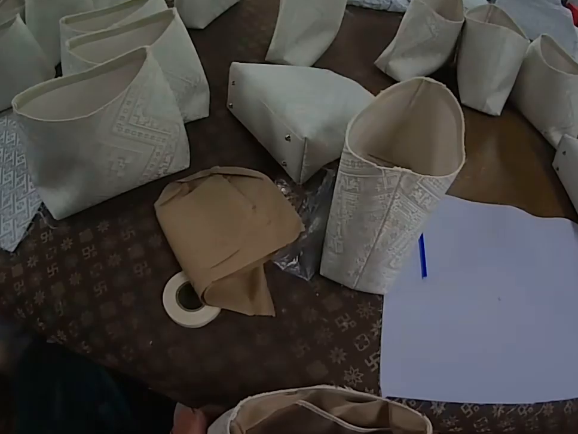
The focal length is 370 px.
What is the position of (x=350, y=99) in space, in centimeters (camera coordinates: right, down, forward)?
(9.7, -18.6, 55.8)

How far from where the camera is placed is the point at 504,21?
2.231 ft

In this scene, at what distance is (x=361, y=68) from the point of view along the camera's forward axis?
0.76 metres

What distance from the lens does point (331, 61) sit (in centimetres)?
77.6

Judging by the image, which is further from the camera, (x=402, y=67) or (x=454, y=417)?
(x=402, y=67)

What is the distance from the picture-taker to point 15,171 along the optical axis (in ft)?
1.82

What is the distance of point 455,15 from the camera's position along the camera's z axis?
2.376 ft

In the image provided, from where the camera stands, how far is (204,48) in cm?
79.8

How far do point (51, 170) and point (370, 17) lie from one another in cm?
94.8

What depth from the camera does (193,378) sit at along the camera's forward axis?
0.41 meters

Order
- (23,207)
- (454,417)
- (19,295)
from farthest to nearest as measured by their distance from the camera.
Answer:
(23,207), (19,295), (454,417)

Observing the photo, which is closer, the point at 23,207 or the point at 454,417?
the point at 454,417

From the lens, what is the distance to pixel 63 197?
0.47 metres

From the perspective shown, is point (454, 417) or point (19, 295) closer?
point (454, 417)

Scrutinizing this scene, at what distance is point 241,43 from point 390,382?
769mm

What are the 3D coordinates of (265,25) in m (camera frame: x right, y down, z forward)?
(-0.065, -0.491, 0.857)

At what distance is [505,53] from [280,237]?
609 mm

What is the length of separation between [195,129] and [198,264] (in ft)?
0.99

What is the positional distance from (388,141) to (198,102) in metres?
0.33

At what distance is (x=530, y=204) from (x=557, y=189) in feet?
0.36

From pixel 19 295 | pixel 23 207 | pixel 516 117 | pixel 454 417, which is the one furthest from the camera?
pixel 516 117

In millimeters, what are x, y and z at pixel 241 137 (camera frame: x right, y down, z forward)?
(-82, -134, 609)

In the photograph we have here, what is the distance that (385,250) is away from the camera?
394 millimetres
